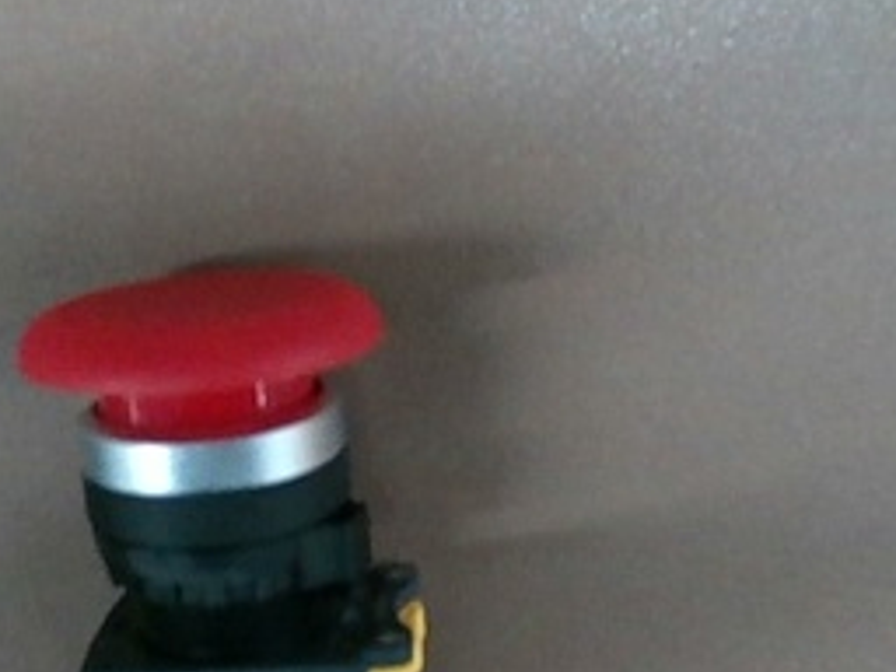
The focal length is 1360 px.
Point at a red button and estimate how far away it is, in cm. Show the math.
Position in the image: (201, 355)
Edge pixels: (19, 355), (362, 355)
Size in the image = 362 - 19 = 343 px
True size ≈ 3.6 cm
Depth = focal length · true size / size in the image = 1360 · 3.6 / 343 = 14.3 cm
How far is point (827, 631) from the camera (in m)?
0.168
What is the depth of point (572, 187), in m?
0.155
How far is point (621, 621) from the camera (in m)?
0.168
